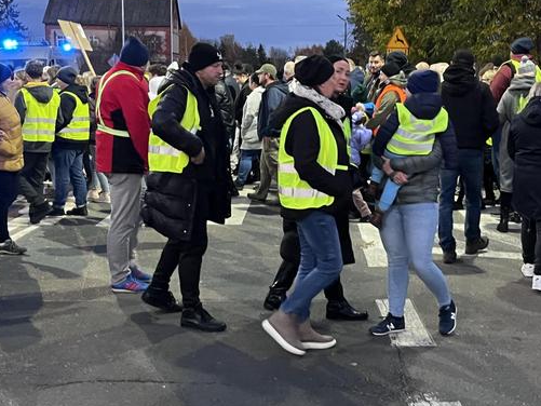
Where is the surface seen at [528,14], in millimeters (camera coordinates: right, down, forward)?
(6787, -4957, 18967)

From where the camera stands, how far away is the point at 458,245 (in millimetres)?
7836

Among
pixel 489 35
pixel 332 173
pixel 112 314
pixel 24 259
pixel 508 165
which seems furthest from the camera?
pixel 489 35

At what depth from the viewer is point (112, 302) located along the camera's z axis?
5728 mm

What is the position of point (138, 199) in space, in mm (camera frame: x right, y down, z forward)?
(-1052, -30, 5886)

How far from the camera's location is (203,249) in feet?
16.9

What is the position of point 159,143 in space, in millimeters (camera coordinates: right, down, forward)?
(-759, -409, 5026)

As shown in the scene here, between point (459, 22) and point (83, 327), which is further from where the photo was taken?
point (459, 22)

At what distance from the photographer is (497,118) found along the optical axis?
7.22m

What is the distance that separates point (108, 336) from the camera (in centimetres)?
498

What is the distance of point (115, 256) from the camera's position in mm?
5917

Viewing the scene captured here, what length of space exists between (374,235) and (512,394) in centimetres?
436

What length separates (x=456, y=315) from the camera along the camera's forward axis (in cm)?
534

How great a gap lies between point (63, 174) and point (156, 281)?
4.43 m

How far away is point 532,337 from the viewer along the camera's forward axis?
5007 millimetres

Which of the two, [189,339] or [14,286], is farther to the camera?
[14,286]

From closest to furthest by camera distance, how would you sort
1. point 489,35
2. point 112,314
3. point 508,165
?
point 112,314
point 508,165
point 489,35

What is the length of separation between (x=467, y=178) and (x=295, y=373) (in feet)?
11.7

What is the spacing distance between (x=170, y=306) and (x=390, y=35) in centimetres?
2372

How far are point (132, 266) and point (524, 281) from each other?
3.44m

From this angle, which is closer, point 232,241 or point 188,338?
point 188,338

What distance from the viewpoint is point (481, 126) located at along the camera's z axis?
7.12 metres

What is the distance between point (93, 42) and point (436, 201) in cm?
6974
